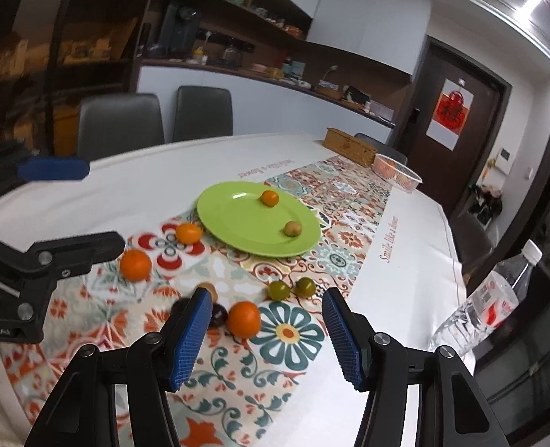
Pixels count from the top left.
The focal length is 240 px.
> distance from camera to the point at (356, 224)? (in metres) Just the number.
0.537
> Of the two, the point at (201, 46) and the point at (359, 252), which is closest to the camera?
point at (359, 252)
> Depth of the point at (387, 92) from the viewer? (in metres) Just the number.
1.824
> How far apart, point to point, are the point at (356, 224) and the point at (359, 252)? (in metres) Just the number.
0.114
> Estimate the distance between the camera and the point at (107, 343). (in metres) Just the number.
0.173
